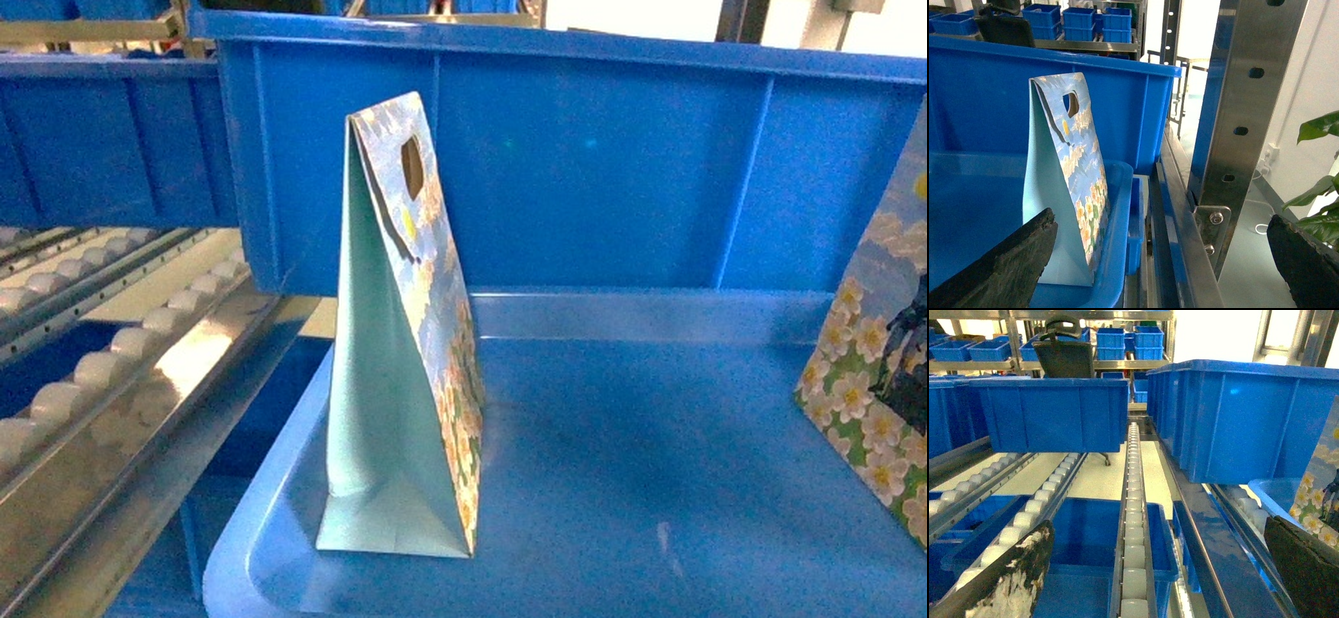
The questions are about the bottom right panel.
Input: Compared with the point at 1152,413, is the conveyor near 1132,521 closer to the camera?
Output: Yes
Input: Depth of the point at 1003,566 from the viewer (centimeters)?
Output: The camera is 7.2 centimeters from the point at 1003,566.
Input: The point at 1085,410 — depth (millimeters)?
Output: I'd estimate 590 millimeters.
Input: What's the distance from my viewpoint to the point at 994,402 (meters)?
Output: Depth: 0.575 meters.
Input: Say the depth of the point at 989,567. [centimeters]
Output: Close to 7.2 centimeters.
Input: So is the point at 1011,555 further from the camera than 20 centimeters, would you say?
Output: No
